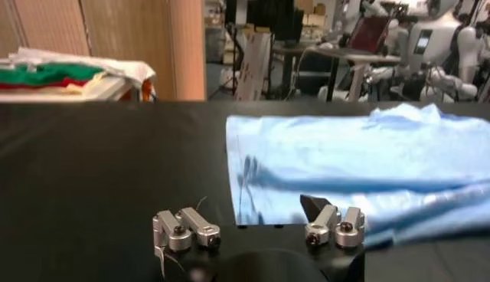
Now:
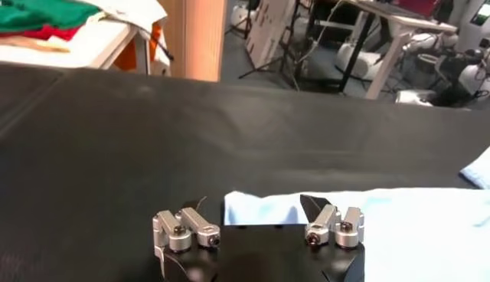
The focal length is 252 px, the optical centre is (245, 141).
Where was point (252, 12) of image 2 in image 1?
[236, 72]
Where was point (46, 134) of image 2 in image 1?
[67, 130]
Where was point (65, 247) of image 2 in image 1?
[80, 169]
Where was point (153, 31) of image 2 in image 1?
[144, 85]
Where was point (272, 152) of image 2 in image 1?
[217, 128]
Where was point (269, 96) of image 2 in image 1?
[223, 104]
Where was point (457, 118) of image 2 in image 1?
[369, 105]
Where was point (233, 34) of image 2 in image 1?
[222, 92]
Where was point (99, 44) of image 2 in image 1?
[102, 89]
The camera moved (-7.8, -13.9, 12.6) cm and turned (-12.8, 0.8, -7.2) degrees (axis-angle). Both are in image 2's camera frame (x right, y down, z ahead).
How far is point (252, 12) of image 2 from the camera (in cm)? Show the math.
Same point in image 1: (236, 72)
Lens distortion: small
With the camera's turn undone = (236, 72) rotated by (12.8, -0.8, 7.2) degrees = (245, 6)
Shift in x = 245 - 252 = -7 px, too small to triangulate
Depth by eye ≈ 312.2 cm
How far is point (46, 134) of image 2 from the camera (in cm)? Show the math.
Same point in image 1: (67, 130)
Lens distortion: small
With the camera's turn undone = (67, 130) rotated by (12.8, -0.8, 7.2) degrees = (60, 48)
Shift in y = 48 - 134 = -86 px
Pixels from centre = 48 - 141 = -93 px
Depth = (focal length × move down - pixels from centre × move ahead) / shift = (252 × (-13.9) - (-93) × 12.6) / (-86) = (-3502.8 - (-1171.8)) / (-86) = -2331 / (-86) = 27.1 cm
